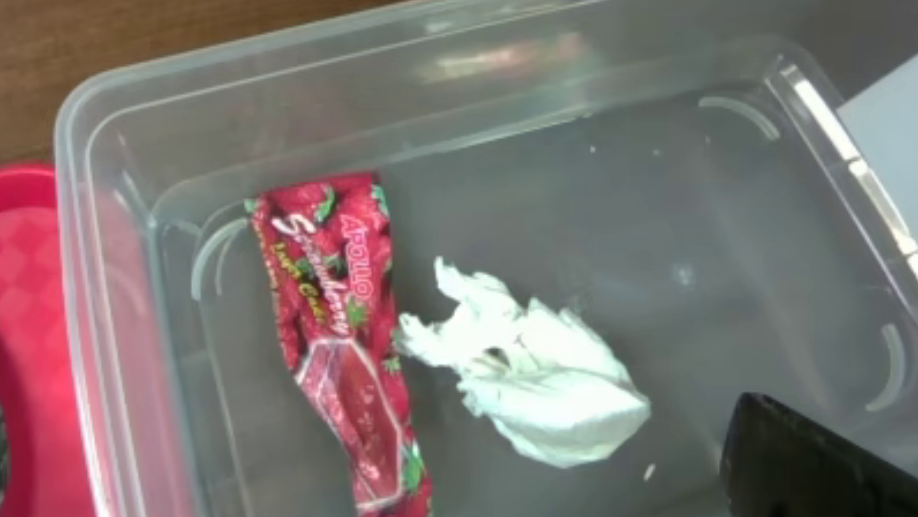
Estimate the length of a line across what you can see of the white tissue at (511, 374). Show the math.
Real size: about 5.1 cm
Opposite edges: (475, 416), (568, 310)
Apparent size = sqrt((568 - 475)^2 + (416 - 310)^2) = 141 px
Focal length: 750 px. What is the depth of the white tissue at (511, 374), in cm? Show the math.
Distance from the camera = focal length * real size / apparent size = 750 * 5.1 / 141 = 27.1 cm
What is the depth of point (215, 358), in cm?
28.8
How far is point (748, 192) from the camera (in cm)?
33.1
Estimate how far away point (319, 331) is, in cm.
28.2
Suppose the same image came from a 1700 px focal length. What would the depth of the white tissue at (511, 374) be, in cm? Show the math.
Distance from the camera = focal length * real size / apparent size = 1700 * 5.1 / 141 = 61.5 cm
